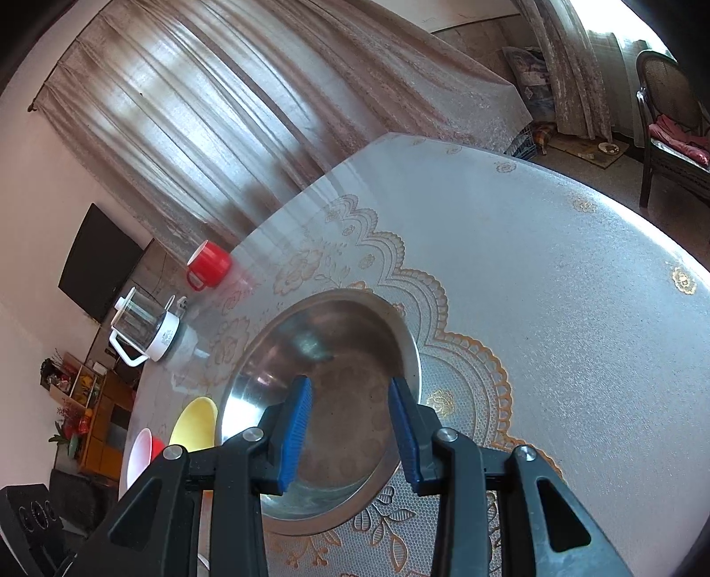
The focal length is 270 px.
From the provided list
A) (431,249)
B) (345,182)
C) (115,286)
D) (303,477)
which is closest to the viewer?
(303,477)

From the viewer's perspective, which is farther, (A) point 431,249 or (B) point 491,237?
(A) point 431,249

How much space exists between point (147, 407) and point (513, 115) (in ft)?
7.13

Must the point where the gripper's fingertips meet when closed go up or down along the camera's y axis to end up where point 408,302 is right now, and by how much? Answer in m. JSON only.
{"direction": "up", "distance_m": 0.043}

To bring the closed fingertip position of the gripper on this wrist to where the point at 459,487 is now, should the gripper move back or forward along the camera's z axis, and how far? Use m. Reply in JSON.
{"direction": "back", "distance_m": 0.075}

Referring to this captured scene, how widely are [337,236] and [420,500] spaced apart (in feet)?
1.10

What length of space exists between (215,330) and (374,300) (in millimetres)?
370

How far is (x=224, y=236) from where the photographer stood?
1653mm

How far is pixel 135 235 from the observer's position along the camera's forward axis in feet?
4.83

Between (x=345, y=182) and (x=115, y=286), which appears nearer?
(x=345, y=182)

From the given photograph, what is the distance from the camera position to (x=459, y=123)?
114.8 centimetres

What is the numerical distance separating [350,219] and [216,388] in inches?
12.11

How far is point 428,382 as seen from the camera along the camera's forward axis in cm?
17.9

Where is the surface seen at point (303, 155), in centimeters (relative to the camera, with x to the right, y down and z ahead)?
(-27.3, -94.0, 145.9)

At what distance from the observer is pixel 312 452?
19.5 cm

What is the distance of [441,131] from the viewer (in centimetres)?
116.6

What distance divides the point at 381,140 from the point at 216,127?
4.089 feet

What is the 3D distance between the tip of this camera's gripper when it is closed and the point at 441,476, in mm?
71

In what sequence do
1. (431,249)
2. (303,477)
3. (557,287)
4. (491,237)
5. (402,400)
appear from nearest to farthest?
(402,400), (557,287), (303,477), (491,237), (431,249)

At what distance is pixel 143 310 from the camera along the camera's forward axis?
20.51 inches

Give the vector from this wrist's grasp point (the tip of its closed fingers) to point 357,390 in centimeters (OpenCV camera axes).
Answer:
(0.6, 2.6, 7.7)

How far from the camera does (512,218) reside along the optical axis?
0.703 feet

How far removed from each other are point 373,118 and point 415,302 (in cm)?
149.8

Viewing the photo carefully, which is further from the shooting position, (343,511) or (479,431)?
(479,431)

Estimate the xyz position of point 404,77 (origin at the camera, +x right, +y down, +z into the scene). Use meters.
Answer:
(0.298, -1.224, 1.028)

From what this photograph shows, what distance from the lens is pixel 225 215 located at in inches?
61.42

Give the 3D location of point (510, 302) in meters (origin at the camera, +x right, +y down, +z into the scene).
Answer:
(0.119, -0.005, 0.174)
